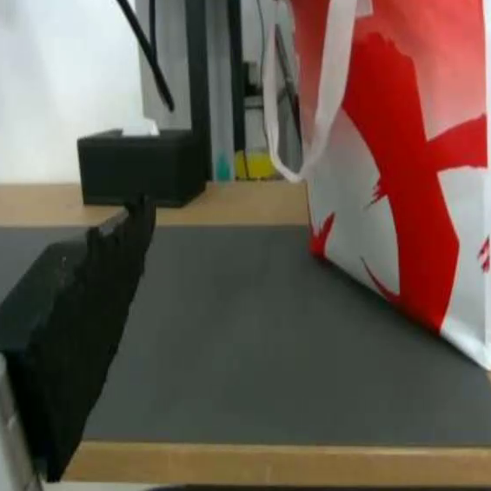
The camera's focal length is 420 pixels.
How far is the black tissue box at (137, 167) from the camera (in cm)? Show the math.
Real span: about 23.0 cm
Endpoints: (80, 167), (206, 169)
Span in pixels = sqrt((206 - 80)^2 + (169 - 167)^2) = 126 px
Distance from the camera = focal length * real span / span in pixels = 420 * 23.0 / 126 = 76.7 cm
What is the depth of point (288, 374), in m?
0.368
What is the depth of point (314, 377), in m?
0.363
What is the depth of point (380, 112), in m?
0.367
